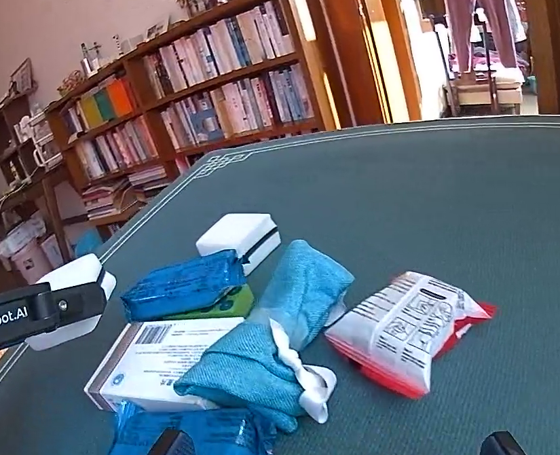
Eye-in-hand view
(1) In this image, which is closer: the surface at (70, 32) or the rolled blue cloth at (280, 328)?
Solution: The rolled blue cloth at (280, 328), it seems.
(2) How far is the white box at (158, 355) from where the picture was taken? No need to be exact.
Solution: It's about 24 centimetres away.
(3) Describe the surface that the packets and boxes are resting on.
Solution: They are on a dark green surface with a pale decorative line along its border.
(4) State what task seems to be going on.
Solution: Picking up or sorting small items
(5) Given the surface at (400, 204) and the red-and-white packet at (409, 328), return the one closer to the camera.
Solution: Looks like the red-and-white packet at (409, 328).
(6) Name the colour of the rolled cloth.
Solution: The rolled cloth is turquoise blue.
